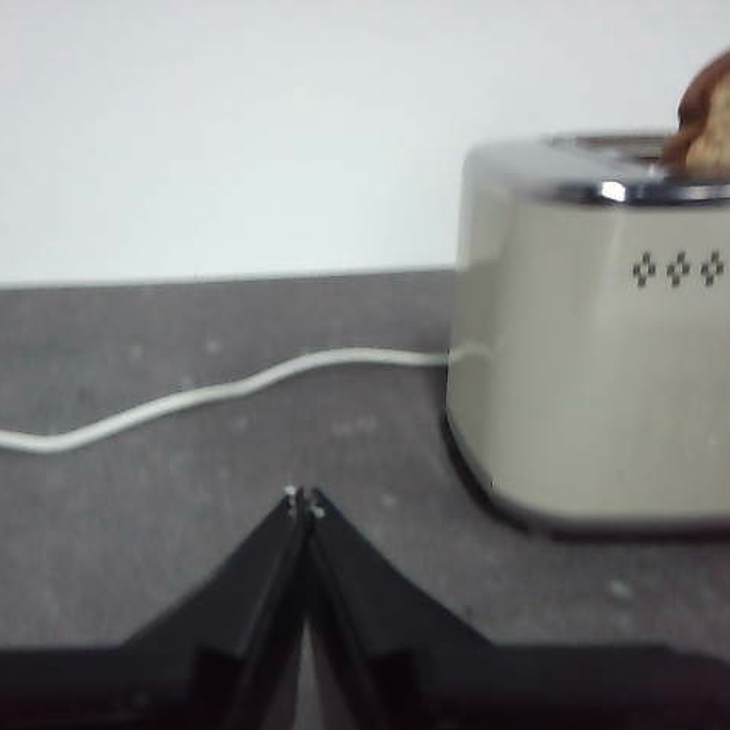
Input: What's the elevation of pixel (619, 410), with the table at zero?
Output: 8.1 centimetres
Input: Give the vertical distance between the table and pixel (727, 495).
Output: 3.5 centimetres
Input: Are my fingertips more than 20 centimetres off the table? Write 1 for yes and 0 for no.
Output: 0
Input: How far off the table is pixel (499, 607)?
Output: 0.0 centimetres
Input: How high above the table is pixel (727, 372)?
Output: 10.0 centimetres
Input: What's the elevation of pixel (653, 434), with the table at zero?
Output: 7.0 centimetres
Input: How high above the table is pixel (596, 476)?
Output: 4.6 centimetres
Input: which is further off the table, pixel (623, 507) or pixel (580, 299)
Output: pixel (580, 299)
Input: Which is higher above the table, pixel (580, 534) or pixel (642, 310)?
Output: pixel (642, 310)
